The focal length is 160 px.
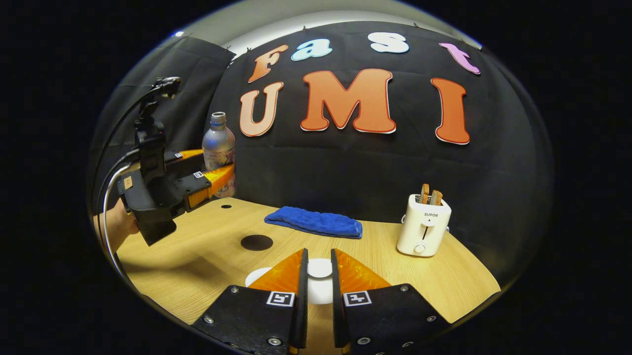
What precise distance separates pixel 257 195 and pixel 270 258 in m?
0.48

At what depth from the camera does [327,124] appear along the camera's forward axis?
0.57 m

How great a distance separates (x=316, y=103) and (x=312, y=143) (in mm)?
192

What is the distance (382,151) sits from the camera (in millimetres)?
512

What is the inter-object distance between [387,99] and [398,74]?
14.1 centimetres

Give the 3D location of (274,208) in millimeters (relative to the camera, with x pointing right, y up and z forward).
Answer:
(-215, -148, 743)

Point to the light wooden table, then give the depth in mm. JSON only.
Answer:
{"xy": [207, 256], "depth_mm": 290}

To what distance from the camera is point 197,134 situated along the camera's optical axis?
75.9cm

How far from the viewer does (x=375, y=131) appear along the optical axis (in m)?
0.50

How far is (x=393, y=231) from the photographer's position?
514 mm

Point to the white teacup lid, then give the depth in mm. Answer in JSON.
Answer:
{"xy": [319, 269], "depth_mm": 115}

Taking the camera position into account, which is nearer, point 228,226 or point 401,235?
point 401,235

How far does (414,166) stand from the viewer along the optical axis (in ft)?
1.56

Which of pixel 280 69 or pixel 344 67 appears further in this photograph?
pixel 280 69

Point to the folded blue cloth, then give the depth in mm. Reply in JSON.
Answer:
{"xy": [314, 223], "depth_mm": 534}

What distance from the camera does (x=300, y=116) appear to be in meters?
0.60

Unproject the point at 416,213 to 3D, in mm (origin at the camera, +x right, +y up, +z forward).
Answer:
(241, -88, 322)

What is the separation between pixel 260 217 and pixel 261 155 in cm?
33.1

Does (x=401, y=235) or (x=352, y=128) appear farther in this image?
(x=352, y=128)

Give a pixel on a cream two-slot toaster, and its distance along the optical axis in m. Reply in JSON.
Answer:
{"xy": [424, 225], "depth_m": 0.295}

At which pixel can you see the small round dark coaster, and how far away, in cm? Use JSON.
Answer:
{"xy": [256, 242], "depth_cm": 41.8}

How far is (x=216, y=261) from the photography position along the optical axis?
0.931 ft
